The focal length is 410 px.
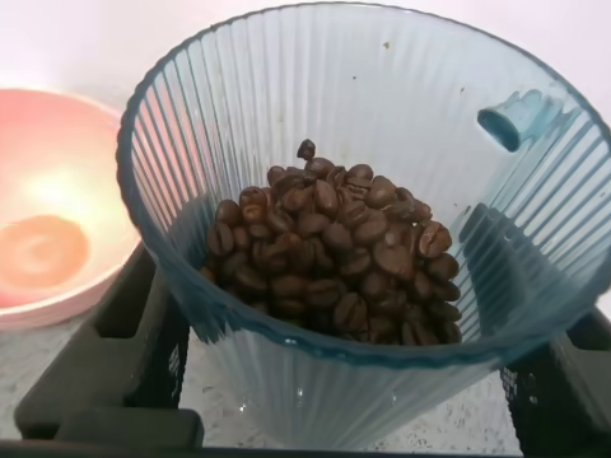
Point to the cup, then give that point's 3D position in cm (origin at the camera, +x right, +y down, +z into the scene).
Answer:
(407, 115), at (3.3, -3.7, 13.4)

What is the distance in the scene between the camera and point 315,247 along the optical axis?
0.363ft

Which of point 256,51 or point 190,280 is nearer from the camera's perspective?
point 190,280

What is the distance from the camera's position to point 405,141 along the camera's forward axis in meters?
0.139

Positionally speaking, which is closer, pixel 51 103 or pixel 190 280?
pixel 190 280

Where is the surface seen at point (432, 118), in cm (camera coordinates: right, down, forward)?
(4.0, -3.5, 13.1)

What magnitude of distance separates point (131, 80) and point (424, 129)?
0.827ft

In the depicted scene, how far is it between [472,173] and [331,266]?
5.5 cm

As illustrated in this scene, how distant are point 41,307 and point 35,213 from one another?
0.107 m

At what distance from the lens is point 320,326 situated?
0.105m

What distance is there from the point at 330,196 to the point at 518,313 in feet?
0.183

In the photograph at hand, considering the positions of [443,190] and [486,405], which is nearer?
[443,190]

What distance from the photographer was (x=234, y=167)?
0.129 metres

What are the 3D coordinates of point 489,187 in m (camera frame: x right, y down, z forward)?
(0.055, -0.012, 0.123)

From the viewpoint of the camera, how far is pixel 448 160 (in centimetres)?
13.2

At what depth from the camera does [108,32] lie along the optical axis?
0.284 metres

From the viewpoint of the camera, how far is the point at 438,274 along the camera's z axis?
0.384ft

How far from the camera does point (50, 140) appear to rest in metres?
0.251
